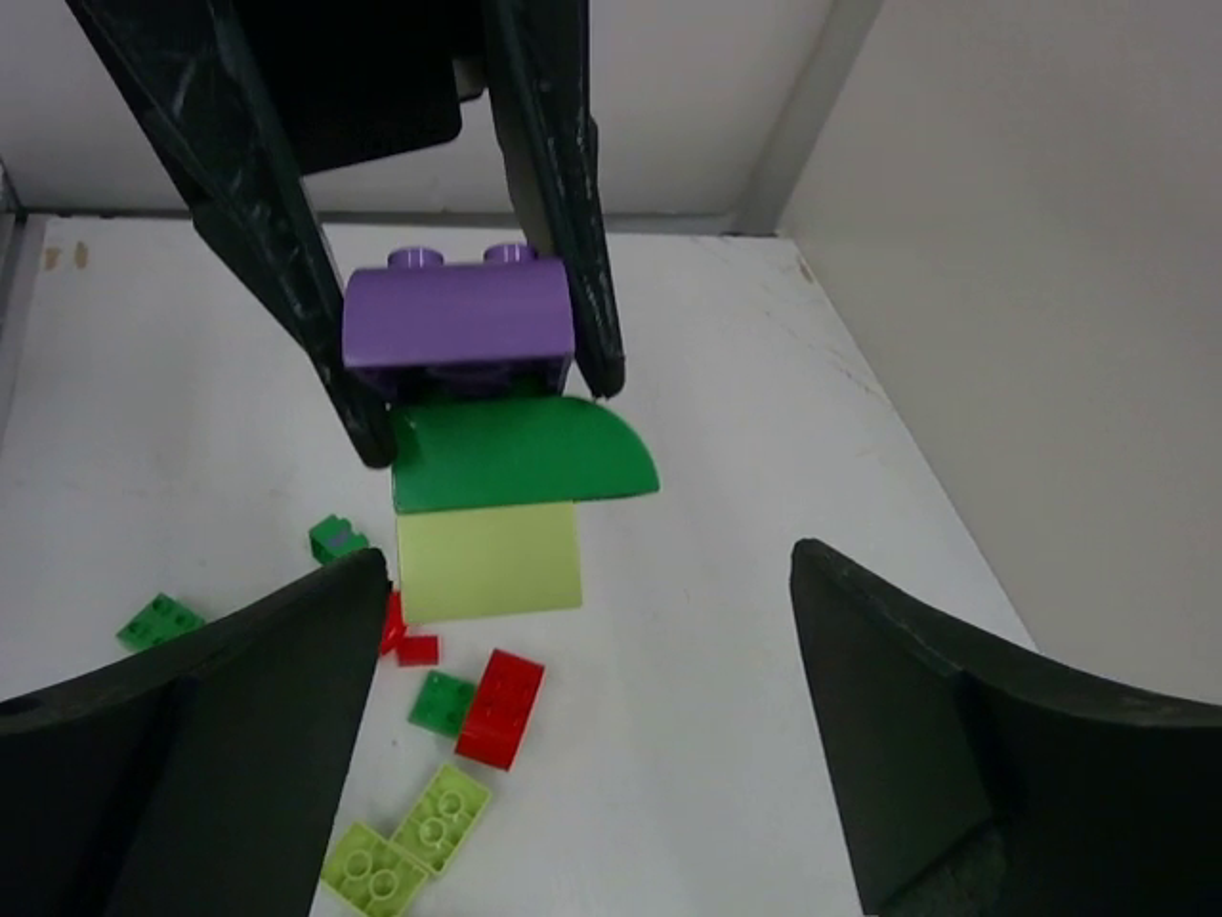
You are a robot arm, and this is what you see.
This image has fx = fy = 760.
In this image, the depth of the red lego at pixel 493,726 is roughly 39.9 cm.
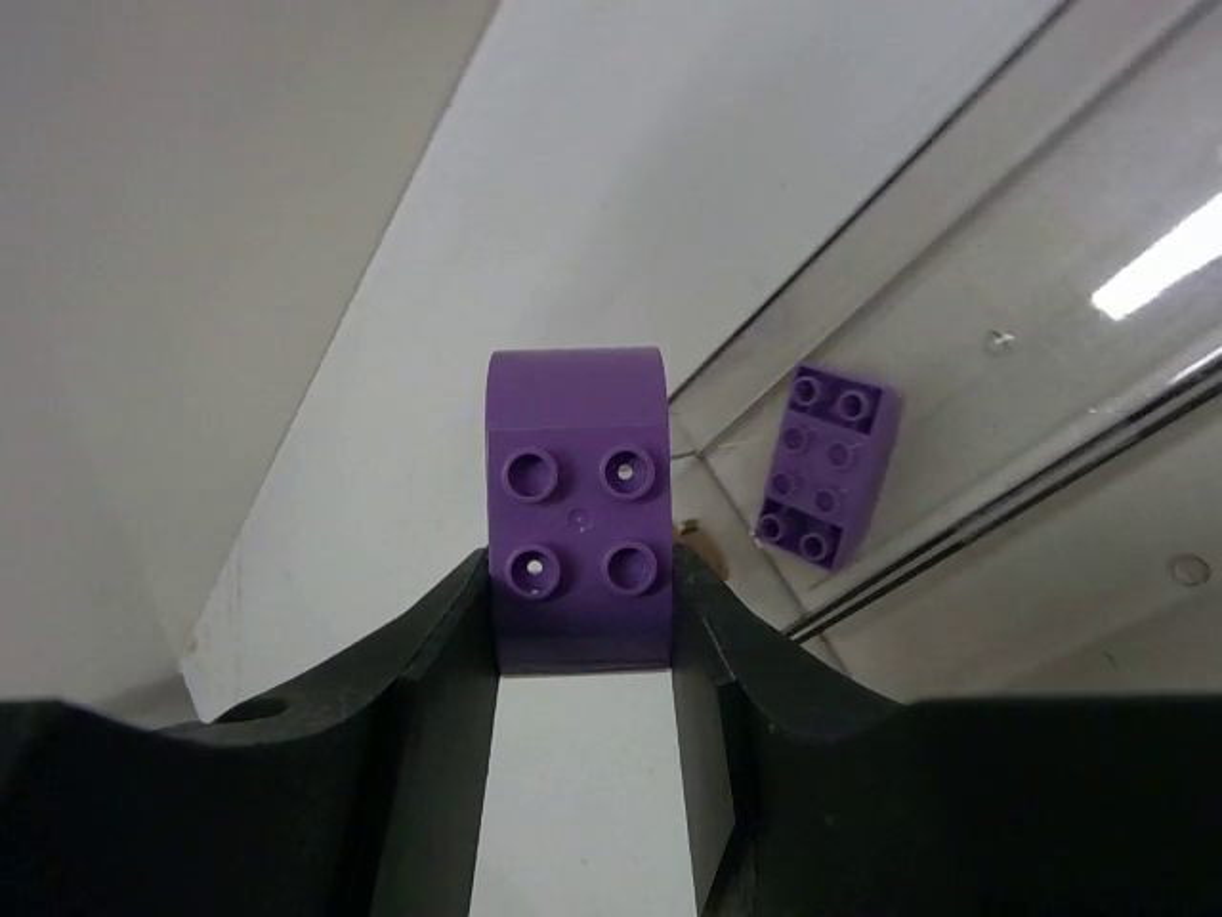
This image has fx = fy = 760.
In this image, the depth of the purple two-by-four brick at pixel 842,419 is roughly 24.0 cm.
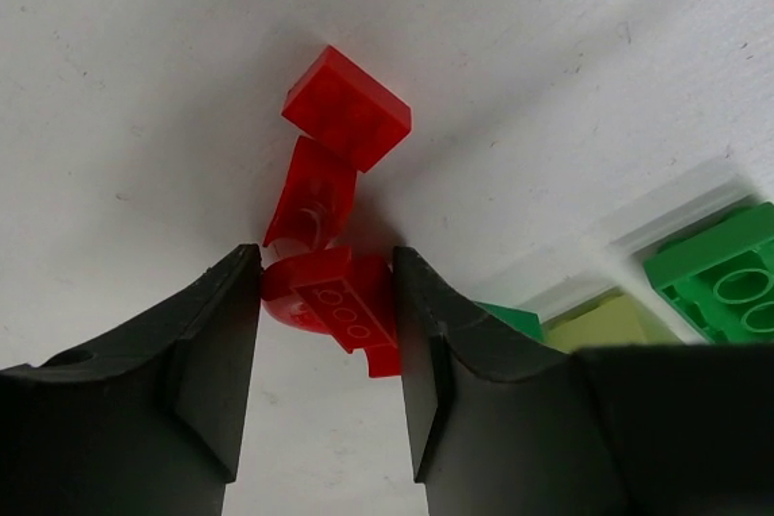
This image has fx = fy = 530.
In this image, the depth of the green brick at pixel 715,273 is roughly 12.9 cm.
